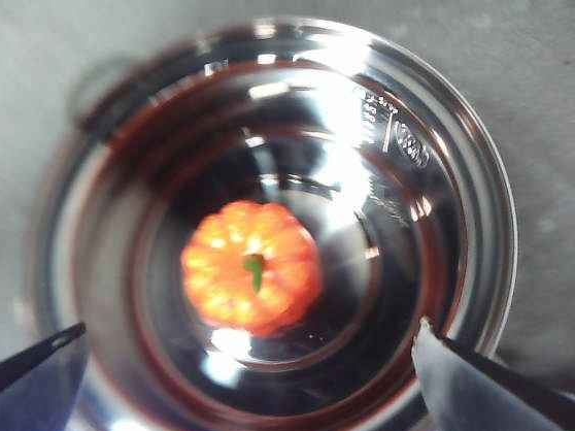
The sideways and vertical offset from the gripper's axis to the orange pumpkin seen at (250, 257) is 0.1 centimeters left and 2.2 centimeters down.
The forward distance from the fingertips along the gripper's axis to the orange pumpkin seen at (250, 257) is 11.1 centimeters.
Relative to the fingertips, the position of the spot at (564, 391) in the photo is lower.
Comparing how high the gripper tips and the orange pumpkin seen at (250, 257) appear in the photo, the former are lower.
